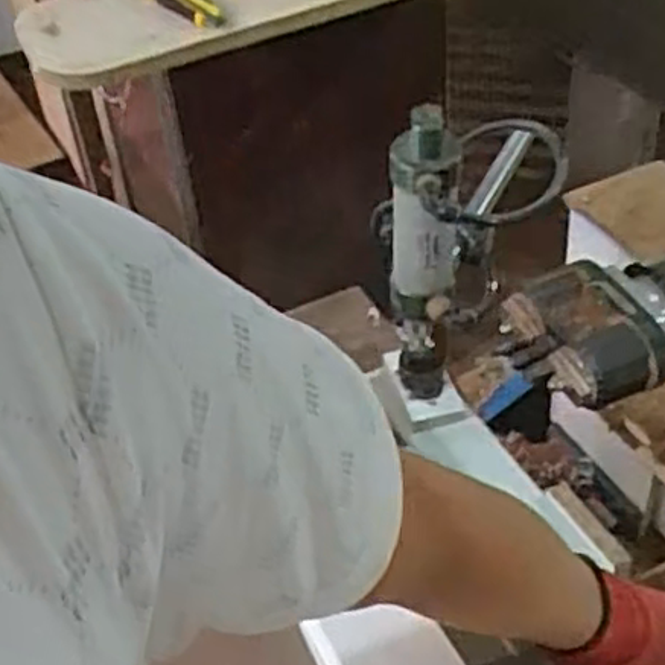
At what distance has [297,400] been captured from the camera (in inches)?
12.18

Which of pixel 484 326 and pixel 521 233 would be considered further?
pixel 521 233

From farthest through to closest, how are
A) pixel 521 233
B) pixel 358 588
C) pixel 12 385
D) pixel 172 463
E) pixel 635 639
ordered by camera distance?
pixel 521 233
pixel 635 639
pixel 358 588
pixel 172 463
pixel 12 385

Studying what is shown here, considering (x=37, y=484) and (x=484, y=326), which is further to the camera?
(x=484, y=326)

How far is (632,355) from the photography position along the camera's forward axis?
2.834 feet

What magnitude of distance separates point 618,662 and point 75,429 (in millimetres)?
525

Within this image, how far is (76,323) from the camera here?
0.215 metres

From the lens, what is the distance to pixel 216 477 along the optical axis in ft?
0.884

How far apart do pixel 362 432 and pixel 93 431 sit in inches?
5.69

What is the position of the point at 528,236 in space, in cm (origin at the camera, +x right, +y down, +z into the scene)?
(22.6, -11.0, 115.1)

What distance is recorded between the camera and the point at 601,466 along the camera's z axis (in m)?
1.250

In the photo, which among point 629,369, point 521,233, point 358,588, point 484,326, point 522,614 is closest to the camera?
point 358,588

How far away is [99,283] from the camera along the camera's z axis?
0.225 metres

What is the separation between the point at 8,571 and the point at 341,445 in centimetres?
14.9

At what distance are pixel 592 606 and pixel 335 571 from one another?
1.024 ft

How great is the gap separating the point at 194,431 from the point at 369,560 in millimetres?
120

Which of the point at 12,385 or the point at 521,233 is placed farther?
the point at 521,233

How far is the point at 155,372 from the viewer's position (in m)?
0.238

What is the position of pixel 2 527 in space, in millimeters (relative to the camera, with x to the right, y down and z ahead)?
(-68, 40, 201)

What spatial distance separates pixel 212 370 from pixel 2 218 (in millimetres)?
76

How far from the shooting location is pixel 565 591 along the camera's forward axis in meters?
0.530

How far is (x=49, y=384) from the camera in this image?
0.209 metres

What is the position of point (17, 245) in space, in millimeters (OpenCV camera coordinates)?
(-67, -19, 209)
